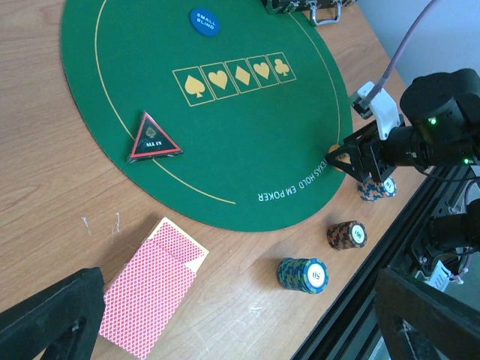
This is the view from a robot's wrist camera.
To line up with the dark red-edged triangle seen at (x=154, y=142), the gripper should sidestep left.
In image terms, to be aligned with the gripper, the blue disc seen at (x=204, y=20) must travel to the right.
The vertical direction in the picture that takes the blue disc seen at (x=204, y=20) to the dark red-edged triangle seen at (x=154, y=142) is down.
